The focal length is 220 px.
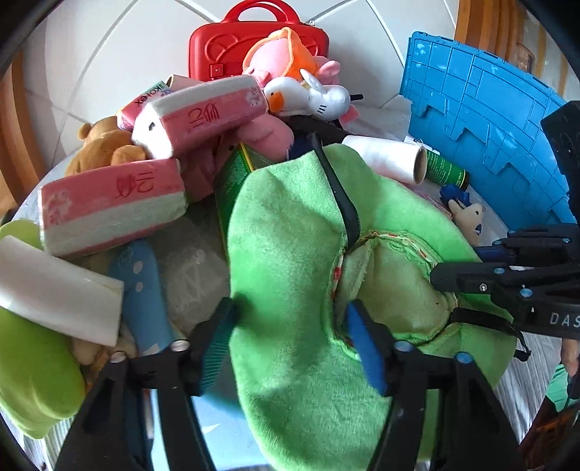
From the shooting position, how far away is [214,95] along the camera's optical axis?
0.152 meters

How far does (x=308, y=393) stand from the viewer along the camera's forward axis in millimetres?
82

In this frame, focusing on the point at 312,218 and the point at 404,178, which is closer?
the point at 312,218

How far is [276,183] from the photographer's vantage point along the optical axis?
0.126m

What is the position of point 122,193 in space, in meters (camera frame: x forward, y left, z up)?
(0.118, 0.114, 0.035)

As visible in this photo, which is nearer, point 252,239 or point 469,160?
point 252,239

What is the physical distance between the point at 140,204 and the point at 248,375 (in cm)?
13.0

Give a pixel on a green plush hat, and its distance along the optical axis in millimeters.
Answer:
(290, 261), 106 millimeters

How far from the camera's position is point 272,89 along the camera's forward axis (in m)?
0.226

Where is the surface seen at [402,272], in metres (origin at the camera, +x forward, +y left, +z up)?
(0.125, -0.070, -0.017)

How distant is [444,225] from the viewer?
123mm

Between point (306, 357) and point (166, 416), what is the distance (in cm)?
6.9

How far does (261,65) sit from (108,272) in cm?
32.1

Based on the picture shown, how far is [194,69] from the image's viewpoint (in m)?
0.307

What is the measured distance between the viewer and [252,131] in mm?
211

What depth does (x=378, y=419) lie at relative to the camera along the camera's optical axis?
0.226 ft

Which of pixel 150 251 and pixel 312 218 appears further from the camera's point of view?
pixel 150 251

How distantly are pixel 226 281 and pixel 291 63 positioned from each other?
11.40 inches
